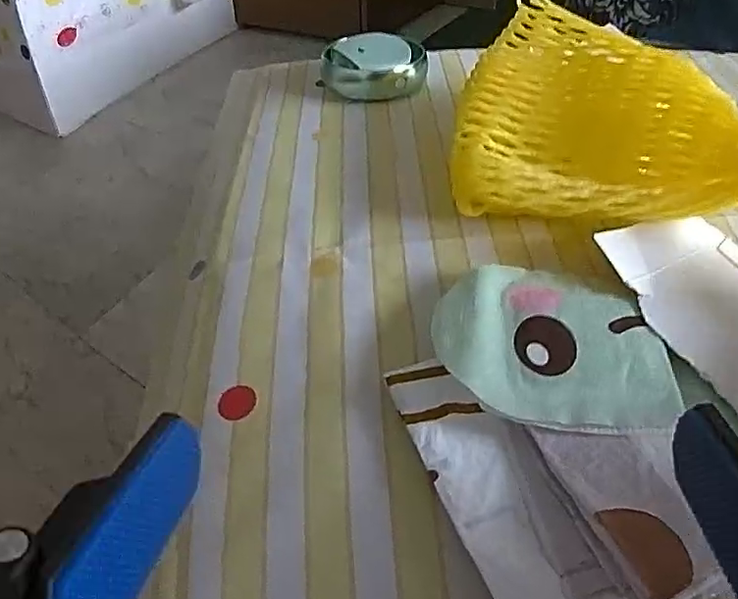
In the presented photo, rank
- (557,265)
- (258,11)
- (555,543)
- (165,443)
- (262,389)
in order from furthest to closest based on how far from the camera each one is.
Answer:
(258,11) > (557,265) > (262,389) > (555,543) > (165,443)

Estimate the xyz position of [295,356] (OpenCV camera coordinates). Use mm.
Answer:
(-26, 20, 212)

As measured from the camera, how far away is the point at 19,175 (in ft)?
3.499

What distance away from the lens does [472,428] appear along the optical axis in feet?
0.582

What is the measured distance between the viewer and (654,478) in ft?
0.497

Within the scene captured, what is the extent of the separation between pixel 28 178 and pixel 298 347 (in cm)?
110.0

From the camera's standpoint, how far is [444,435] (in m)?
0.178

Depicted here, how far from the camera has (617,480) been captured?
0.504 feet

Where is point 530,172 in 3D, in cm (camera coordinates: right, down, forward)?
(6.5, -5.2, 23.6)

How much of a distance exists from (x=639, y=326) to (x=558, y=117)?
109 mm

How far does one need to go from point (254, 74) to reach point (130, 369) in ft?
1.544

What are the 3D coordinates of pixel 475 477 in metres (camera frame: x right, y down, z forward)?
(0.030, 0.052, 0.166)

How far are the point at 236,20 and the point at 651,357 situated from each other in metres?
1.483

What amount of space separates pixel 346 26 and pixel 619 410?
1270 mm

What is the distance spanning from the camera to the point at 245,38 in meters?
1.372

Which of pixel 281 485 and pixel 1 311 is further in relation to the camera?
pixel 1 311

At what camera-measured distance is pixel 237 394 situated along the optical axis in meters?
0.202

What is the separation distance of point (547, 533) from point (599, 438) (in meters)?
0.033

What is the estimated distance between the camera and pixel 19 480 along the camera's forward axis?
61.8cm

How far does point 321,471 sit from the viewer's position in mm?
179

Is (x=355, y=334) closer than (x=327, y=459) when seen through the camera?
No

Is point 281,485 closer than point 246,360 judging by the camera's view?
Yes

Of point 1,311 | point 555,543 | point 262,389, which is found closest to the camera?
point 555,543
